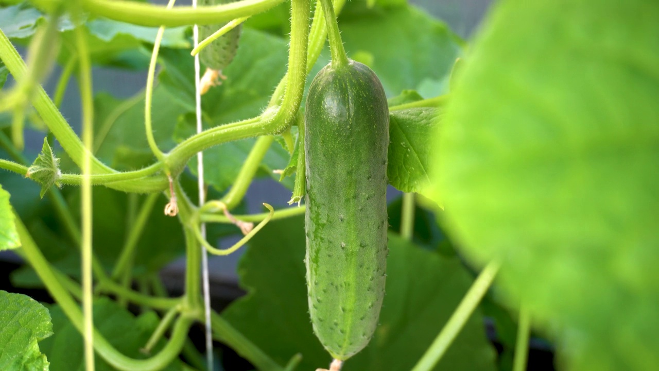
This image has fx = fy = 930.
So how far away from us is the small unripe cucumber at [346, 205] in this picture? Tell me briefly.
340 mm from the camera.
Distance of the curled tendril at [238, 243] from the lens? Tell me briefly.
Estimated at 384 mm.
Let me check the distance from the curled tendril at [238, 243] to the small unripe cucumber at [346, 205]. Tell me briefly.
Looks like 64 mm.
Could you estimate how far the surface at [322, 282] is from the camera? Tell me briefly.
Approximately 355 mm.
depth check: the surface at [41, 168] vs the surface at [483, 47], which is farther
Answer in a sentence.
The surface at [41, 168] is farther.
